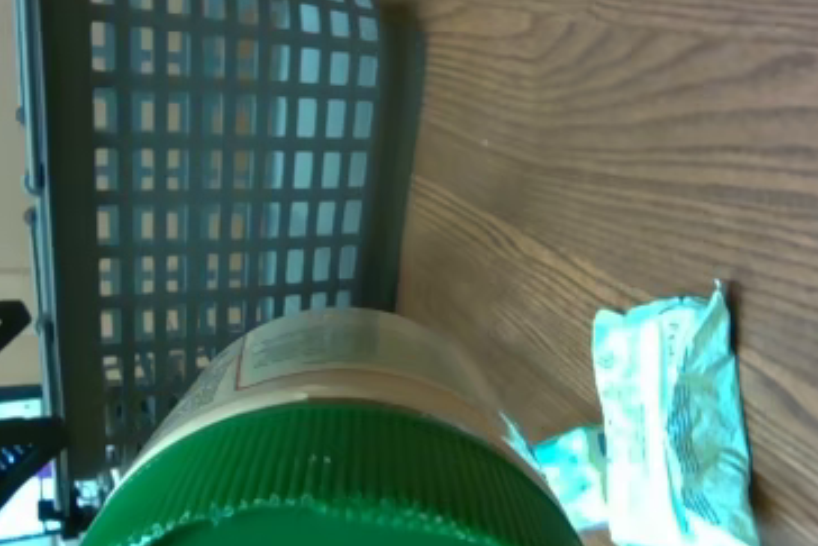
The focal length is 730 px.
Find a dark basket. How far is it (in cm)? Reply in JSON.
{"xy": [221, 75], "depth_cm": 46.8}
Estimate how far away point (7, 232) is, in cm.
140.4
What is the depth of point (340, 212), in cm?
55.6
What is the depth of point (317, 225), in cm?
55.0
